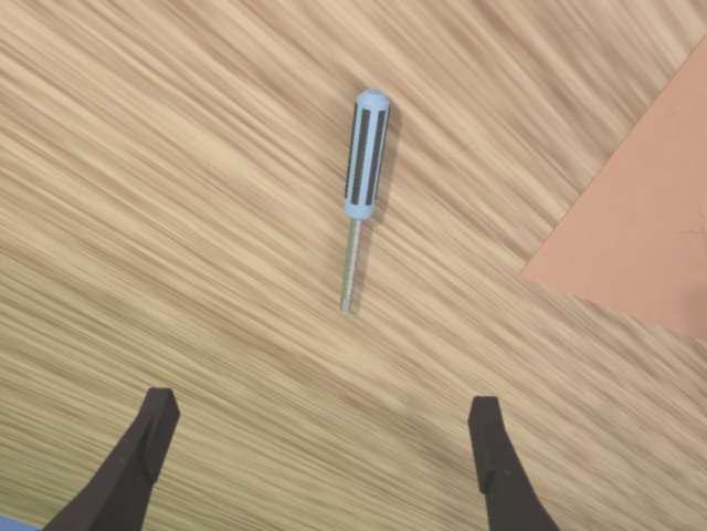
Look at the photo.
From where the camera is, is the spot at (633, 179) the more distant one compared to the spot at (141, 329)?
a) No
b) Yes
a) No
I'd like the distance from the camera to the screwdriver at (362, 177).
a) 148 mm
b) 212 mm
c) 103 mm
b) 212 mm
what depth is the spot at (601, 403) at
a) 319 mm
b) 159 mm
a) 319 mm
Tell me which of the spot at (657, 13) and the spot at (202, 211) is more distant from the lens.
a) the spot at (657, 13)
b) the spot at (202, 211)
b) the spot at (202, 211)
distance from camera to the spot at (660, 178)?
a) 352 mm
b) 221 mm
b) 221 mm
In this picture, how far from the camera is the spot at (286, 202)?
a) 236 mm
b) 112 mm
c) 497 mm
a) 236 mm
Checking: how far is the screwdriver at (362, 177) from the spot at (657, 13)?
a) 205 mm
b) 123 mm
b) 123 mm
